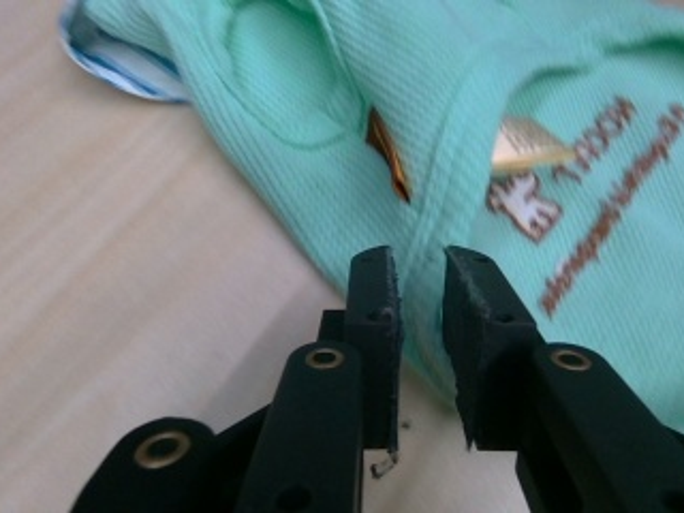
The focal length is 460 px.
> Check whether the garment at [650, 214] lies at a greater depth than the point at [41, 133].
No
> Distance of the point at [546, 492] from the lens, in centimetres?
6.2 centimetres
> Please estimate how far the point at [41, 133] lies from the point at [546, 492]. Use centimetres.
17.7 centimetres
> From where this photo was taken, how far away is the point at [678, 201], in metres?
0.129 metres
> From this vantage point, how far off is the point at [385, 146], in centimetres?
11.6 centimetres
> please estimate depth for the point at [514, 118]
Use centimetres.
13.4 centimetres
